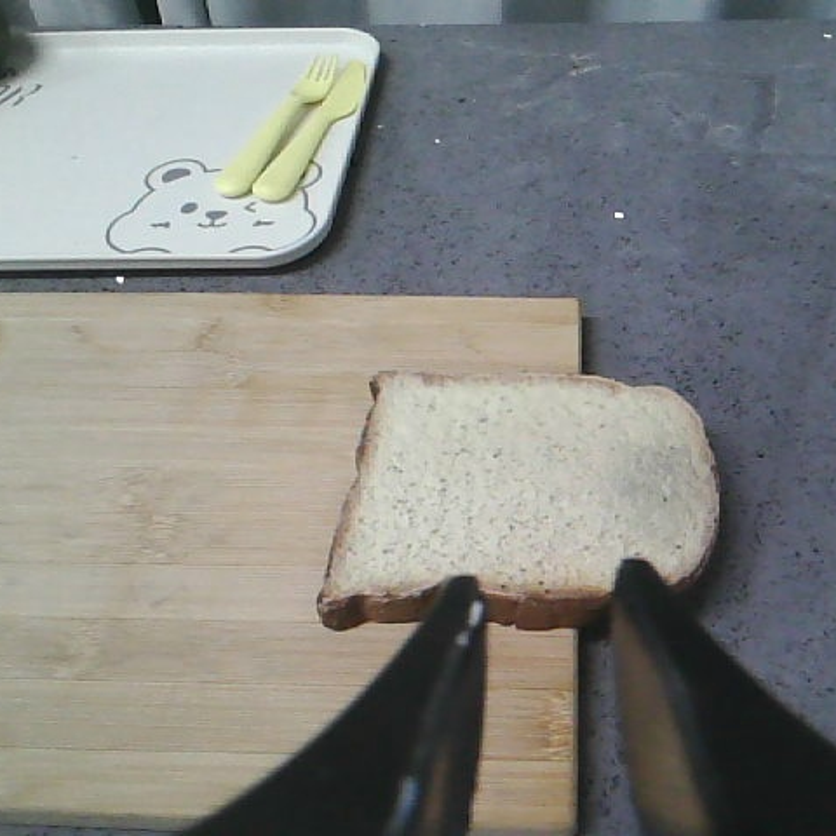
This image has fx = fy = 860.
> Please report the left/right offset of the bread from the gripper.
1.0 centimetres to the left
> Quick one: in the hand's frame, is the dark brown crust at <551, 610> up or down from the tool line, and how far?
9.8 centimetres down
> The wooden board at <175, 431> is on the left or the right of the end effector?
Left
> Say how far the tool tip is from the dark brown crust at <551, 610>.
17.8 centimetres
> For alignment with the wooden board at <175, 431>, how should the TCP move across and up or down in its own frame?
15.8 centimetres to the left, 6.9 centimetres down
